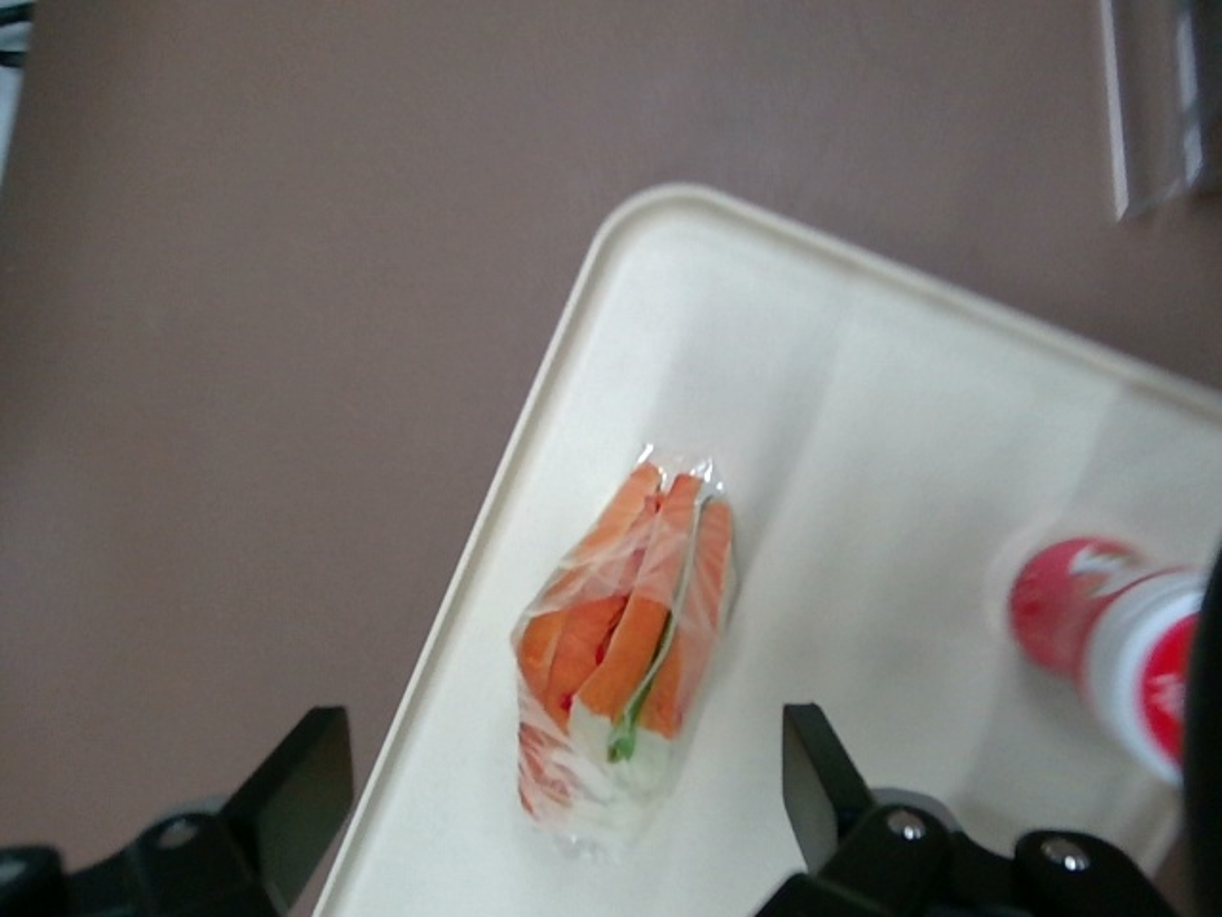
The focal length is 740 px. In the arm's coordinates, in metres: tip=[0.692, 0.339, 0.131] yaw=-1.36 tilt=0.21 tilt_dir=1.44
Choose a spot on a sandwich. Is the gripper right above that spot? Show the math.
Sandwich: pixel (627, 665)
Where the gripper would land: (604, 666)
Gap right in the image ≈ 0.006 m
Gap up in the image ≈ 0.000 m
Image right, in the arm's axes = (cos(yaw), sin(yaw)) = (cos(-1.36), sin(-1.36)) = (0.209, -0.978)
Image up, in the arm's axes = (-sin(yaw), cos(yaw)) = (0.978, 0.209)
Move = gap right × image right + gap up × image up = 0.006 × (0.209, -0.978) + 0.000 × (0.978, 0.209) = (0.001, -0.006) m
New position = tip + move = (0.692, 0.339) + (0.001, -0.006) = (0.693, 0.333) m
Distance to move = √(0.001² + (-0.006)²) = 0.006 m
Lined up (within 0.02 m)? 0.006 < 0.02, so yes
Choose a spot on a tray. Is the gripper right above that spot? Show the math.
Tray: pixel (896, 440)
Where the gripper would land: (604, 666)
Gap right in the image ≈ 0.086 m
Gap up in the image ≈ 0.051 m
Image right, in the arm's axes = (cos(yaw), sin(yaw)) = (cos(-1.36), sin(-1.36)) = (0.209, -0.978)
Image up, in the arm's axes = (-sin(yaw), cos(yaw)) = (0.978, 0.209)
Move = gap right × image right + gap up × image up = 0.086 × (0.209, -0.978) + 0.051 × (0.978, 0.209) = (0.068, -0.073) m
New position = tip + move = (0.692, 0.339) + (0.068, -0.073) = (0.760, 0.266) m
Distance to move = √(0.068² + (-0.073)²) = 0.100 m
Lined up (within 0.02 m)? 0.100 ≥ 0.02, so no
